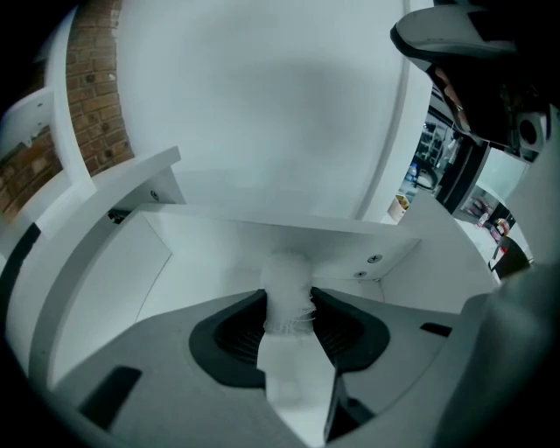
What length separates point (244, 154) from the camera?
0.384 metres

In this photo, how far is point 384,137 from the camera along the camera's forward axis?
29.0 centimetres

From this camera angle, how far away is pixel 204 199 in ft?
1.717

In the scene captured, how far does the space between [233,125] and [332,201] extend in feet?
1.358

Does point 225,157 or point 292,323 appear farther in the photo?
point 225,157

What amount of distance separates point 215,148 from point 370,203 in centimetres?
56.7

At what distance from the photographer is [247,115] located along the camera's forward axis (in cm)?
30.3

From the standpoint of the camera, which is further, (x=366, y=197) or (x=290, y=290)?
(x=366, y=197)

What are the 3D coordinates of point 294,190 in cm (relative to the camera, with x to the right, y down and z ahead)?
(4.0, -12.2, 45.4)

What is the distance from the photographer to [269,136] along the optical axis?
1.116 feet

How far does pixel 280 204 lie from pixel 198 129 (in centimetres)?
38.9

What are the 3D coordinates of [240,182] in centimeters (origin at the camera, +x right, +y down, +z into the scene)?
(-15.5, -15.4, 45.5)

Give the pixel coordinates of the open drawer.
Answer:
(202, 263)

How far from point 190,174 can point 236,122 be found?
0.927ft

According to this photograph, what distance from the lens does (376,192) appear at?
0.392m

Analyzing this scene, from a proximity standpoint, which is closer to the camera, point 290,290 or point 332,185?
point 290,290

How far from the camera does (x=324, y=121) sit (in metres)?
0.296

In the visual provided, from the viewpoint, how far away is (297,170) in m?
0.403
